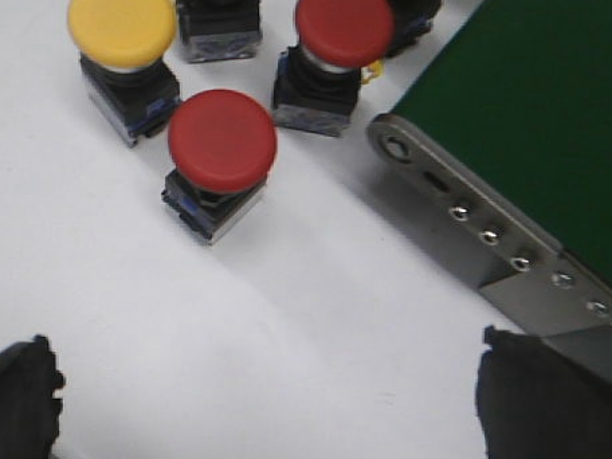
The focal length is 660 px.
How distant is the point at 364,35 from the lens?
24.4 centimetres

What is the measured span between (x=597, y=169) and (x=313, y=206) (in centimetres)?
11.7

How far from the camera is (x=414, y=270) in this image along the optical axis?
304mm

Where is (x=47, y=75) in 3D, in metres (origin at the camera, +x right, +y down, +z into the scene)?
(-0.118, -0.070, 0.296)

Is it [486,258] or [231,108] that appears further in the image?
[486,258]

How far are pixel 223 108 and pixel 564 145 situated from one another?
128 mm

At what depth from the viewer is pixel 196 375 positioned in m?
0.273

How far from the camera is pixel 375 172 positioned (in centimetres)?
31.3

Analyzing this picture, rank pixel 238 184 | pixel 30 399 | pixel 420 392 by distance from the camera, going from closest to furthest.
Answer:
pixel 30 399 → pixel 238 184 → pixel 420 392

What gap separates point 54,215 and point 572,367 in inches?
9.25

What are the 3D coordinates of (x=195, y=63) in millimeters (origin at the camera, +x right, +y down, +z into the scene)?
(-53, -79, 311)

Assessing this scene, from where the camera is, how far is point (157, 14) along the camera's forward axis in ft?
0.761

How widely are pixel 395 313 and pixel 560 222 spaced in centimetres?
8.4

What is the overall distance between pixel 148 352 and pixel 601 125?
0.657 feet

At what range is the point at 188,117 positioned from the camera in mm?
223

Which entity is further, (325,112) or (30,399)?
(325,112)

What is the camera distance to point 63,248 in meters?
0.276

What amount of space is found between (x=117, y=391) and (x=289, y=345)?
0.242 ft

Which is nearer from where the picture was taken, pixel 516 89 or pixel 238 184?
pixel 238 184

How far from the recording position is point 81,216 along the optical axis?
0.281 m

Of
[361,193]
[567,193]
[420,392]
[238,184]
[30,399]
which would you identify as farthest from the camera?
[361,193]

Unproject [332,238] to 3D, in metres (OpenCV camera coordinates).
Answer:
(0.012, 0.004, 0.301)

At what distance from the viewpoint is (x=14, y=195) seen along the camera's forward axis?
0.912ft
